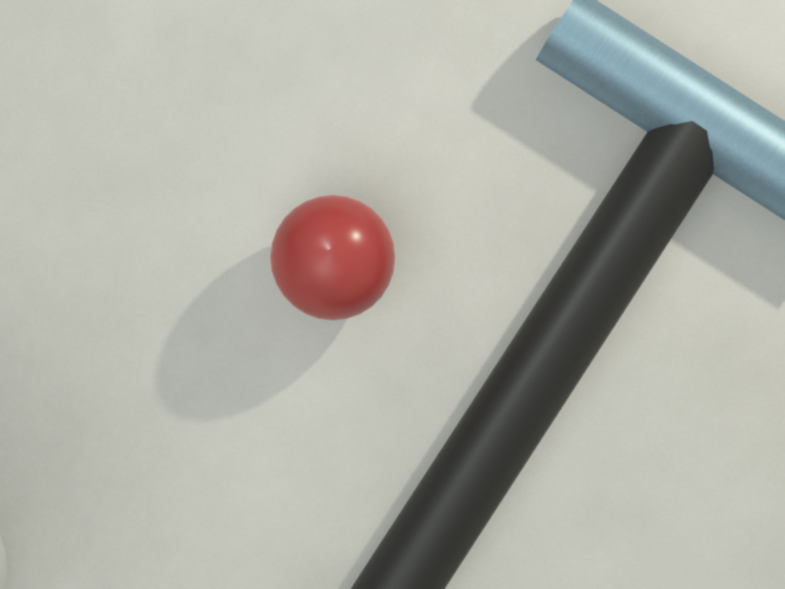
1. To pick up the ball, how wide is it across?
0.039 meters
